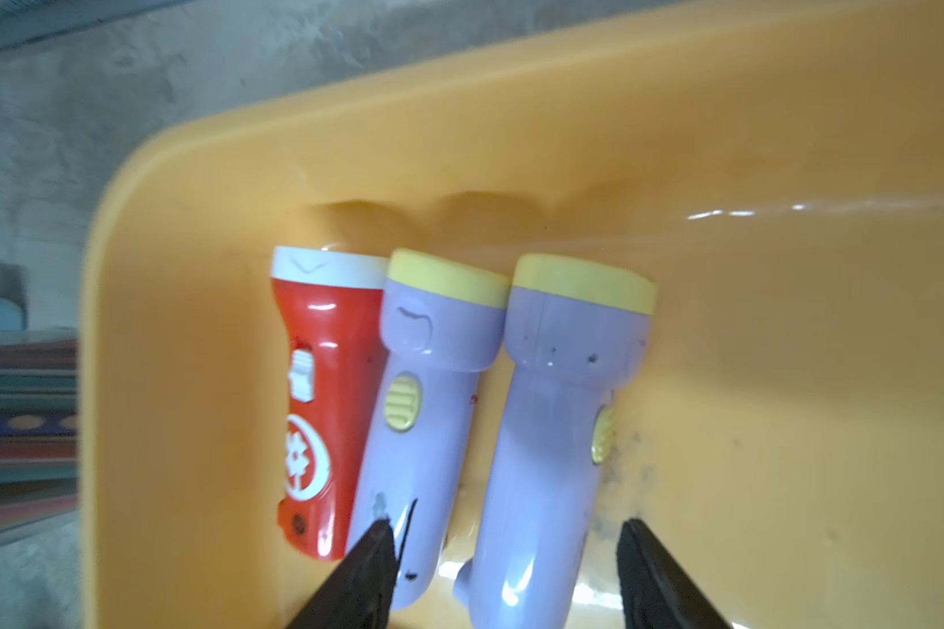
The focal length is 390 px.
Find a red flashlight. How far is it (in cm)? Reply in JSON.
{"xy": [329, 285], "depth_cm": 13.3}
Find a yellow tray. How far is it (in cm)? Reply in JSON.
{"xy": [802, 152], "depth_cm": 10.9}
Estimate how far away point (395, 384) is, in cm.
12.9
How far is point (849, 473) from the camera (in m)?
0.127
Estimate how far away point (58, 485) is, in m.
0.163
